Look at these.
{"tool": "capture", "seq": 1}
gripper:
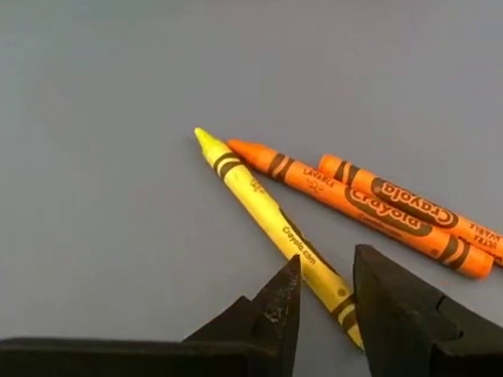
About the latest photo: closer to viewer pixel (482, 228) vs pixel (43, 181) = pixel (482, 228)
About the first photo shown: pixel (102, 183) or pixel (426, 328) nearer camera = pixel (426, 328)
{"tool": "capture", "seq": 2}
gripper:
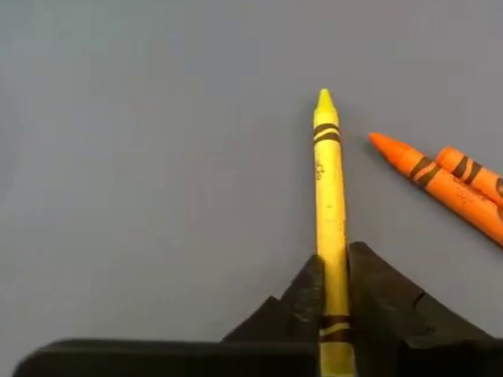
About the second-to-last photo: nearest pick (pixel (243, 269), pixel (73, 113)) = pixel (243, 269)
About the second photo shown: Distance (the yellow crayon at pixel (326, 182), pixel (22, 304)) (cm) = 8.6
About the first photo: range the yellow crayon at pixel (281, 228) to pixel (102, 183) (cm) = 6.1
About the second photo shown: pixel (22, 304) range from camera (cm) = 10.2
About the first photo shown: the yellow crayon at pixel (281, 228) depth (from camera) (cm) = 11.2
